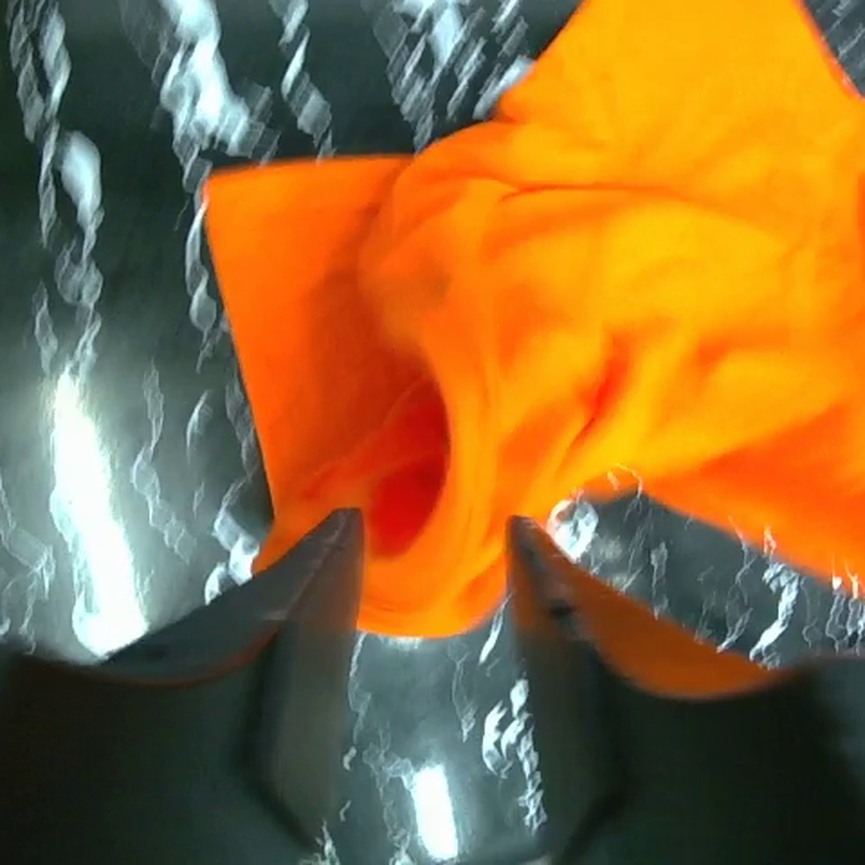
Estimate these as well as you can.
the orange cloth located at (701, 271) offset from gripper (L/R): 12 cm to the right
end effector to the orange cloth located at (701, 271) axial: 19 cm
